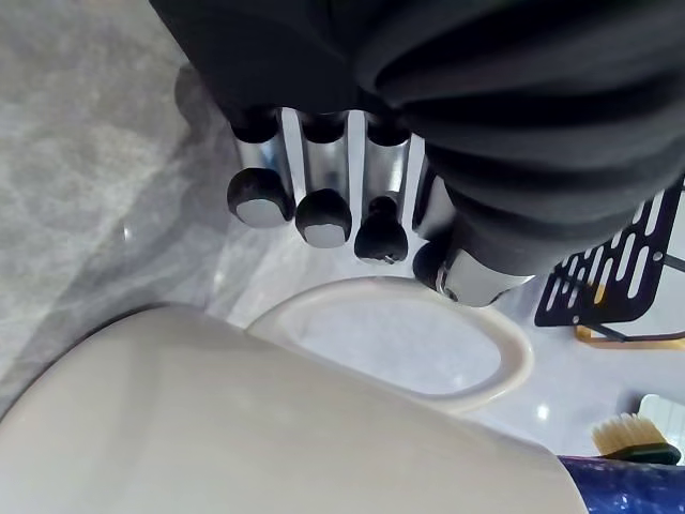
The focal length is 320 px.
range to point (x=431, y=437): 11cm
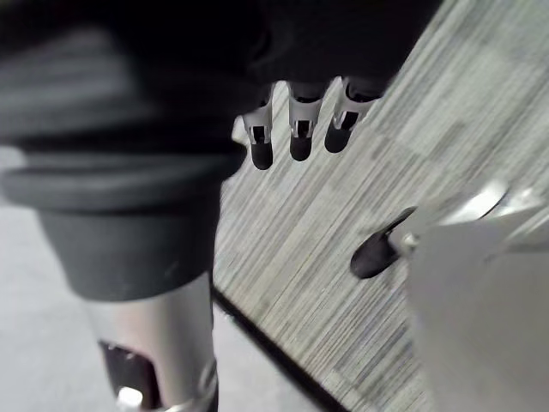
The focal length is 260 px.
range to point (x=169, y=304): 7cm
